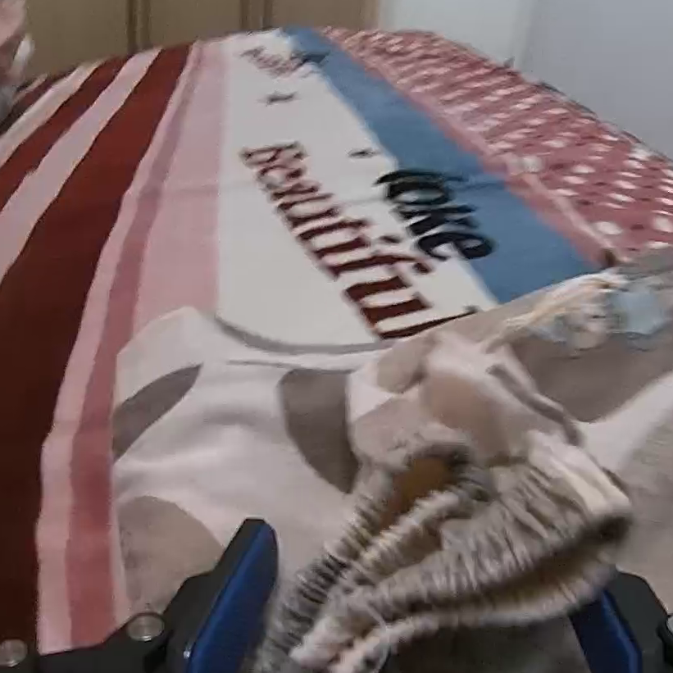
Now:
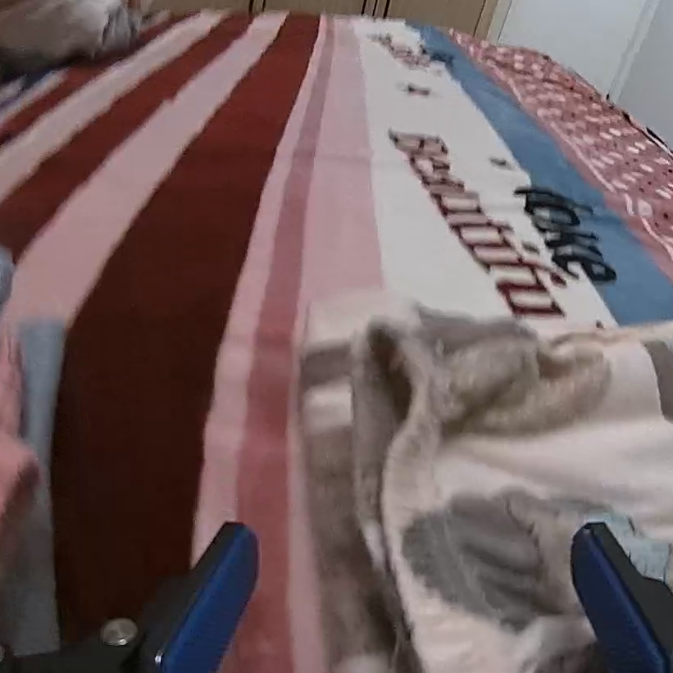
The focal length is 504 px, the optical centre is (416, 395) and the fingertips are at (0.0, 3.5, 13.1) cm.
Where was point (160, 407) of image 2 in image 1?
[0, 514]
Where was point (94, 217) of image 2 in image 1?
out of view
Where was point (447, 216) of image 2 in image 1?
[295, 227]
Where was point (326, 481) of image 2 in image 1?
[139, 563]
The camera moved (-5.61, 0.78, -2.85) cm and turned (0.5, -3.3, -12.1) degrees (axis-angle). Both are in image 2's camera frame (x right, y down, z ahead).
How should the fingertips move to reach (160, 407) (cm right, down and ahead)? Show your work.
Match in image 1: (0, 514)
Lens distortion: too large to triangulate
Depth by eye ≈ 17.3 cm
Right of the camera ≈ -9.7 cm
Down from the camera ≈ 0.5 cm
Offset = (right, down, depth) - fingertips = (-9.7, 0.5, 17.3) - (0.0, 3.5, 13.1) = (-9.7, -3.0, 4.2) cm
Between the fingers? no
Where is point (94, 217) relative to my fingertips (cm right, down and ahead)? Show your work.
Match in image 1: out of view, so can't triangulate
Depth by eye ≈ 24.8 cm
Right of the camera ≈ -19.6 cm
Down from the camera ≈ -10.9 cm
Offset = (right, down, depth) - fingertips = (-19.6, -10.9, 24.8) - (0.0, 3.5, 13.1) = (-19.6, -14.4, 11.7) cm
Between the fingers? no
